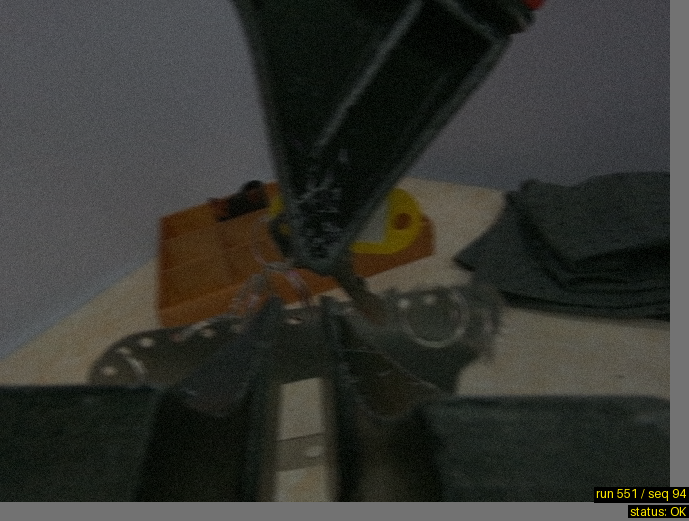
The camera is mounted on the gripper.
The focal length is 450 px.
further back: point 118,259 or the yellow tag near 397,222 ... Point 118,259
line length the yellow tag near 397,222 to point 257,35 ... 2.7 inches
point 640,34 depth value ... 21.3 inches
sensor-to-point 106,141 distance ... 25.0 inches
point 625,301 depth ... 17.8 inches
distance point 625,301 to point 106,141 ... 26.5 inches
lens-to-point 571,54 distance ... 23.2 inches
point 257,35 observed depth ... 4.3 inches
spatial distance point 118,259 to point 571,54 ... 27.5 inches
